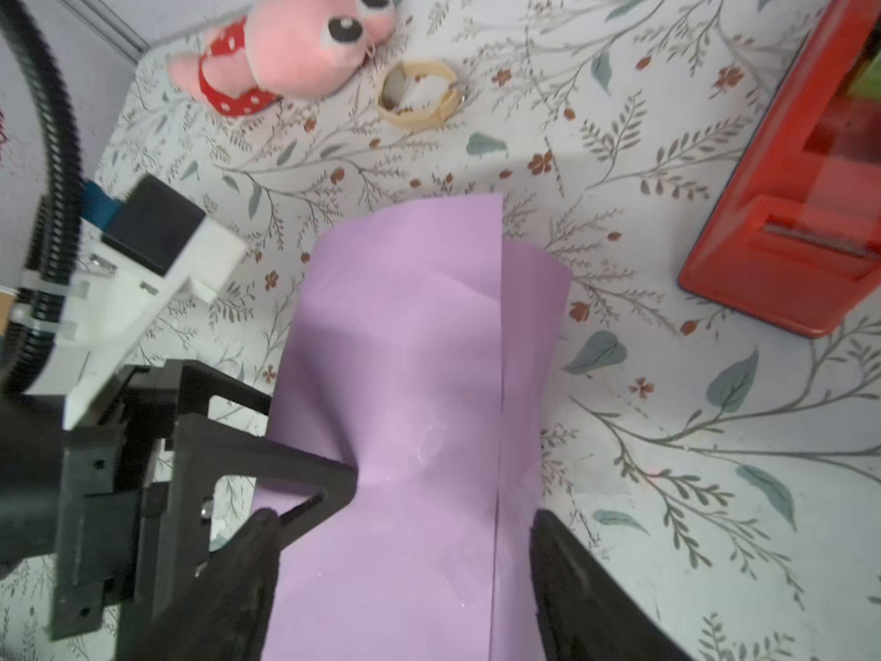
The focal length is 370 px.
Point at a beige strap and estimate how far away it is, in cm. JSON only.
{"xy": [417, 120], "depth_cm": 28.9}
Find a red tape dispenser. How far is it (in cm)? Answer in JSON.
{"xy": [836, 180], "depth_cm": 14.5}
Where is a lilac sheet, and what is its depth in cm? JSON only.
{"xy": [414, 367], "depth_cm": 16.4}
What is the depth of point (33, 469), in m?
0.13
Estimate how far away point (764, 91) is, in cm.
20.7
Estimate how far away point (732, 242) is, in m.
0.15
